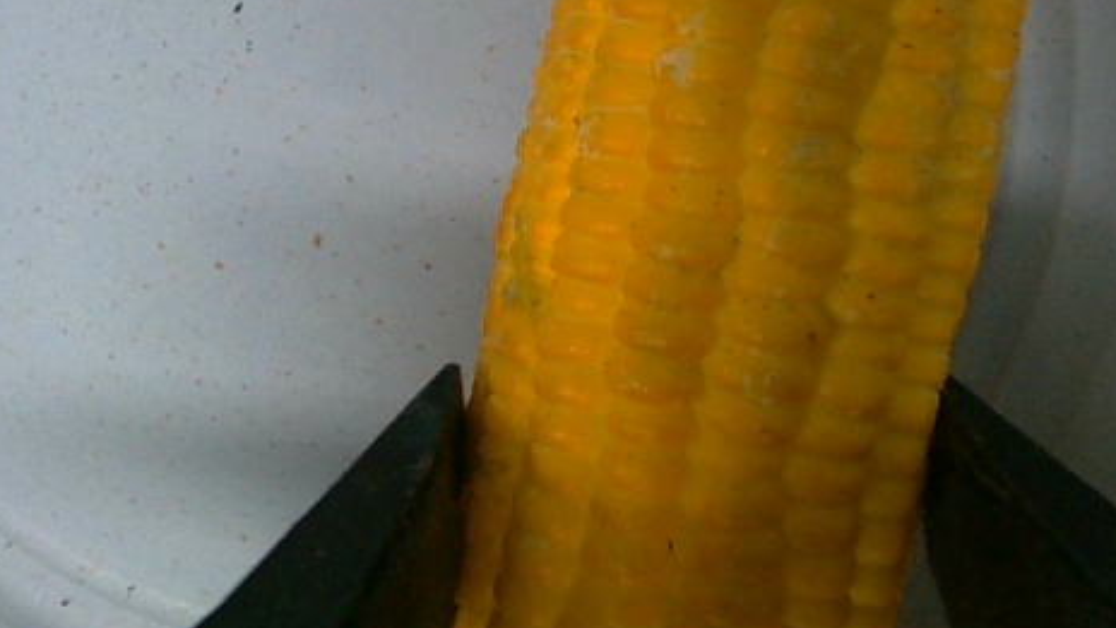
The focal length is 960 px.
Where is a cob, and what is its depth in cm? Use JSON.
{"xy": [741, 224], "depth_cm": 7.9}
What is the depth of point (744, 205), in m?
0.079
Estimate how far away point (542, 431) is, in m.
0.085
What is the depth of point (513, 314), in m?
0.088
